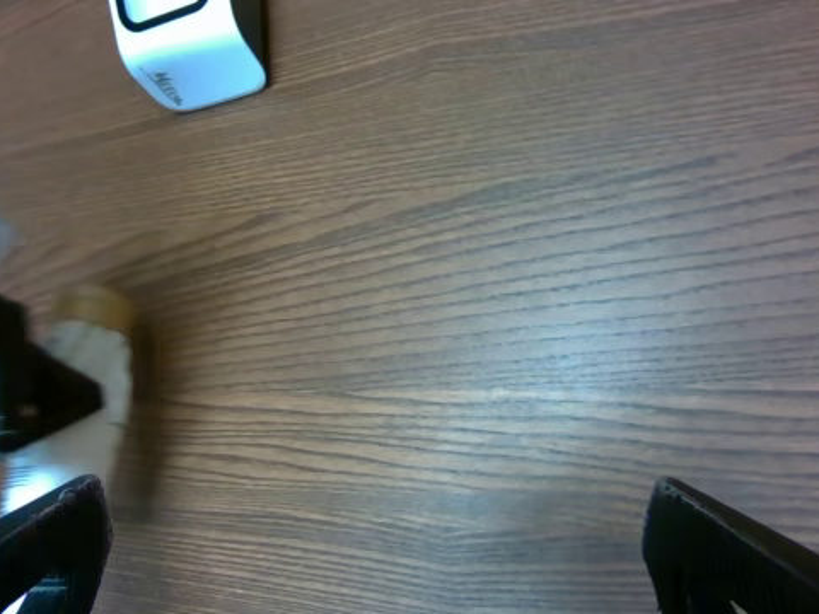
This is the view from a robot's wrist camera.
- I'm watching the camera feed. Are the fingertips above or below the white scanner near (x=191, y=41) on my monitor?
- The fingertips appear below the white scanner near (x=191, y=41) in the picture.
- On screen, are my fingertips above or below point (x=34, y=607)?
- In the photo, the fingertips are above point (x=34, y=607).
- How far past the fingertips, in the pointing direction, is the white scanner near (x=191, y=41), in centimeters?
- About 31.8 cm along the axis.
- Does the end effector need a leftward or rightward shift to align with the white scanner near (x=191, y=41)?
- Left for the white scanner near (x=191, y=41).
